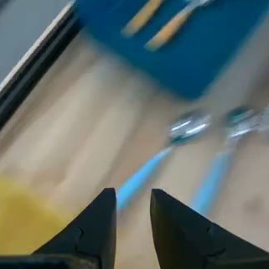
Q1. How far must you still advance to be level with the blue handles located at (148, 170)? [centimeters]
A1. 16.1

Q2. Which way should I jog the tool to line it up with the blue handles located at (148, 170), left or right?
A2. right

